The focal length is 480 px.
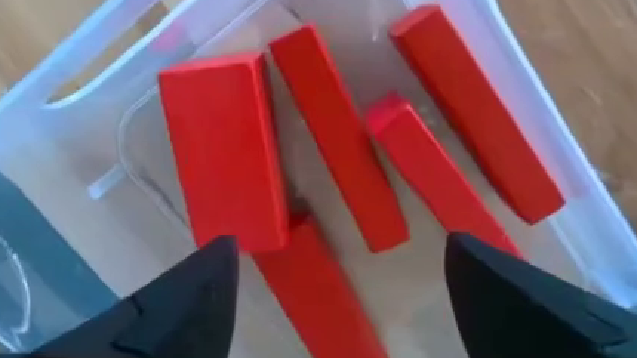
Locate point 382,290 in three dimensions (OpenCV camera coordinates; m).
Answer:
(0.027, 0.046, 0.202)

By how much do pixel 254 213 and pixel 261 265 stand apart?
0.113 feet

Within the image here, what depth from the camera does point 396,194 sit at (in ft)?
0.610

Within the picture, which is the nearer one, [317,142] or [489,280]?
[489,280]

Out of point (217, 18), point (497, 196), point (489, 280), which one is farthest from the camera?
point (497, 196)

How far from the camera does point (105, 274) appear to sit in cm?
20.1

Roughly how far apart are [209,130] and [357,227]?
2.58 inches

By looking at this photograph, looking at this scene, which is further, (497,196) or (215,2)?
(497,196)

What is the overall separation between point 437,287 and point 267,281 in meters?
0.071

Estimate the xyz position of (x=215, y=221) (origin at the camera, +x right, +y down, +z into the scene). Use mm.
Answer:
(-33, 13, 153)

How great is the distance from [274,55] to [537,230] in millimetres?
122

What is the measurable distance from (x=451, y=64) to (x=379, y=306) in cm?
10.6

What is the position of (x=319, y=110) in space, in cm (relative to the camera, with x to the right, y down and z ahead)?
(0.0, -2.3, 16.0)

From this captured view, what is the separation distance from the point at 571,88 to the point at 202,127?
5.05 inches

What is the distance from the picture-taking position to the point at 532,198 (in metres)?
0.168

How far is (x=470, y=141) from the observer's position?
162 mm

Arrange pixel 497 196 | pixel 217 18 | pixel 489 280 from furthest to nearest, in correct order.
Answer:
pixel 497 196 > pixel 217 18 > pixel 489 280

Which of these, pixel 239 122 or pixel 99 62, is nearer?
pixel 239 122

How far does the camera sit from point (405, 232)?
6.97 inches

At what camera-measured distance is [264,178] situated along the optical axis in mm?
148

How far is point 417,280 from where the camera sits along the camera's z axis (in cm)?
20.0

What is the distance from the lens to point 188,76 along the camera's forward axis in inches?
5.44

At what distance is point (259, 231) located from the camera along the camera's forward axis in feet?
0.505
